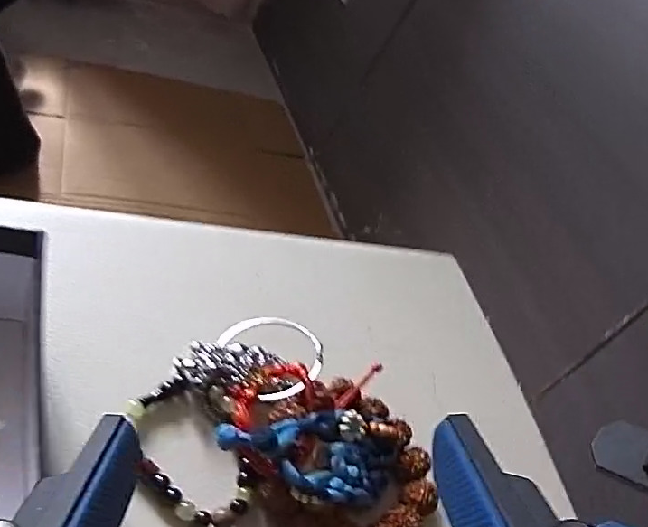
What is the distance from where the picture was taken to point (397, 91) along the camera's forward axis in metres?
1.02

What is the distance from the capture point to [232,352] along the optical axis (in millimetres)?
250

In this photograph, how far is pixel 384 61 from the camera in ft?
3.46

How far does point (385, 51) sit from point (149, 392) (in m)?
0.98

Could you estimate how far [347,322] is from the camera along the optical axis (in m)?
0.31

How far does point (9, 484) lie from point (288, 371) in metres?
0.13

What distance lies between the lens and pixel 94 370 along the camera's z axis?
0.22 m

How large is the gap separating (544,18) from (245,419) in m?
0.77

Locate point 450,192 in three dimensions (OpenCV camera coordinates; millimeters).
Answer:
(205, -113, 879)

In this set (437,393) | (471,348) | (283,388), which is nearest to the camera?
(283,388)

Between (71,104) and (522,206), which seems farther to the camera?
(71,104)

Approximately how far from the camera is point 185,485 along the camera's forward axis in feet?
0.67

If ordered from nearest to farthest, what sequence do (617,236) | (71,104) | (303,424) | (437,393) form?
(303,424) → (437,393) → (617,236) → (71,104)

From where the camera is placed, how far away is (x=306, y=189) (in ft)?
3.85

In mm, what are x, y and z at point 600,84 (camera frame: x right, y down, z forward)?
(373, -239, 653)

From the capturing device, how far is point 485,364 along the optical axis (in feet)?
1.13

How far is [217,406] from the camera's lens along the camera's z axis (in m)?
0.23

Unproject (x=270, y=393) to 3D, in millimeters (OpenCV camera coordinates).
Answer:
(-23, 57, 236)

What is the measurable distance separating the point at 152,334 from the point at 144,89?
1042 mm

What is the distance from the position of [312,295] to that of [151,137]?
847 millimetres

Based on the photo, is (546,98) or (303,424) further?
(546,98)

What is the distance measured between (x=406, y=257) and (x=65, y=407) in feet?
0.81

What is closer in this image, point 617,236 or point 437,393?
point 437,393
